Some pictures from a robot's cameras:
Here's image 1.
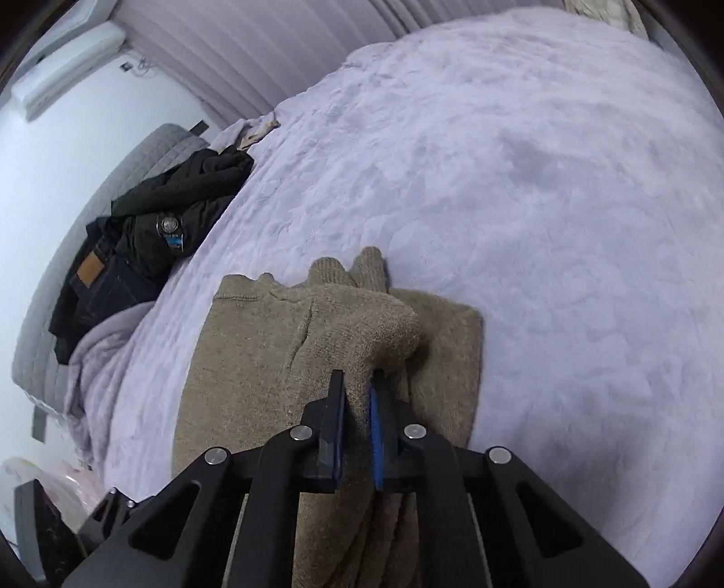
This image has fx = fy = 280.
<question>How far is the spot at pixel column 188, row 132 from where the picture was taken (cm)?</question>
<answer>121.9</answer>
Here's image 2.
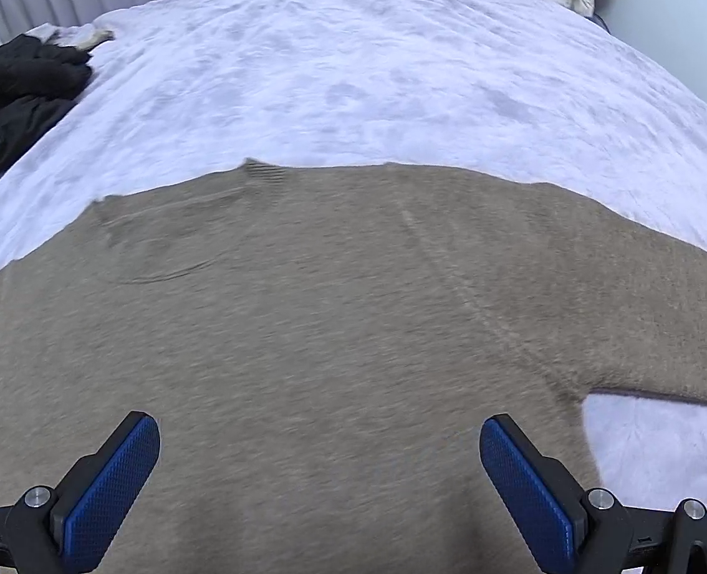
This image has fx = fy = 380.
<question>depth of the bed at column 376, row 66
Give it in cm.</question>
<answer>37.6</answer>
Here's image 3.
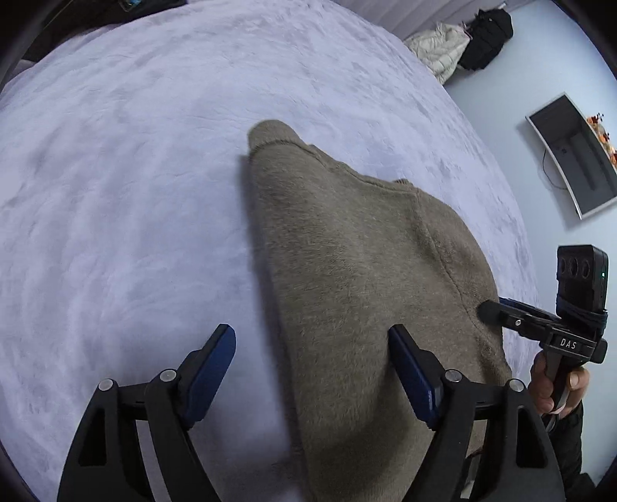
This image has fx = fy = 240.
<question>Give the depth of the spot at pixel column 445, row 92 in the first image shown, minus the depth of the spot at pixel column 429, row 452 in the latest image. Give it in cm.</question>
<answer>21.2</answer>
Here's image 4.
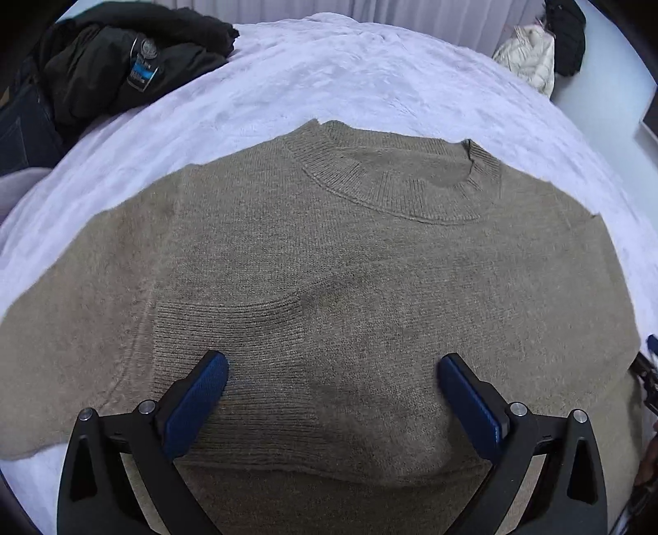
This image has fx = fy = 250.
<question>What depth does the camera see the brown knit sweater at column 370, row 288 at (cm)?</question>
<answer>11.7</answer>
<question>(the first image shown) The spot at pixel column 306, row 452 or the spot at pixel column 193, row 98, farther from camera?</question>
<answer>spot at pixel column 193, row 98</answer>
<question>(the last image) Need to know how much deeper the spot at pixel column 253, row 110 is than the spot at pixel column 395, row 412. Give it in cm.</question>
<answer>9.6</answer>
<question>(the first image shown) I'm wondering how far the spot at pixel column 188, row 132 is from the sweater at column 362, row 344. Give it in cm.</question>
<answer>185.2</answer>
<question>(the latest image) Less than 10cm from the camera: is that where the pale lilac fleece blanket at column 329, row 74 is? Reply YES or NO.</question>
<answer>NO</answer>
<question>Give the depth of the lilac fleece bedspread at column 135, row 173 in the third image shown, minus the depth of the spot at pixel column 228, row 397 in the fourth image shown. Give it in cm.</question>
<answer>3.7</answer>
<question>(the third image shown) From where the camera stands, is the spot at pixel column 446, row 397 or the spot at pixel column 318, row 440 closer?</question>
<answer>spot at pixel column 446, row 397</answer>
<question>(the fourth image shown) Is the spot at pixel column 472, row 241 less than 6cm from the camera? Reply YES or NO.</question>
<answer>NO</answer>
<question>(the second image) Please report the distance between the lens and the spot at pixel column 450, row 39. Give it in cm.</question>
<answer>42.6</answer>
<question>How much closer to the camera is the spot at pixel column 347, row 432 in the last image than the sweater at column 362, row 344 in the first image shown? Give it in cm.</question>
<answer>2.7</answer>
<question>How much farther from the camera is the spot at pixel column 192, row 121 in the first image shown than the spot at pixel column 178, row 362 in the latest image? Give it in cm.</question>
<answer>131.5</answer>
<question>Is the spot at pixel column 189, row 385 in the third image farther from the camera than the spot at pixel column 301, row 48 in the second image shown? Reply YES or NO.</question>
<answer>NO</answer>
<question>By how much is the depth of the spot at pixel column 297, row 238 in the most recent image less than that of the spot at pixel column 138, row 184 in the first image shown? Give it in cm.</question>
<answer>35.3</answer>
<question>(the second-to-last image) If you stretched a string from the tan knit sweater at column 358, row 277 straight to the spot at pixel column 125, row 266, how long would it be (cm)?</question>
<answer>13.4</answer>
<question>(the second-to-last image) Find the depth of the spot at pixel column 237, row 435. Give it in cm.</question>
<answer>10.5</answer>
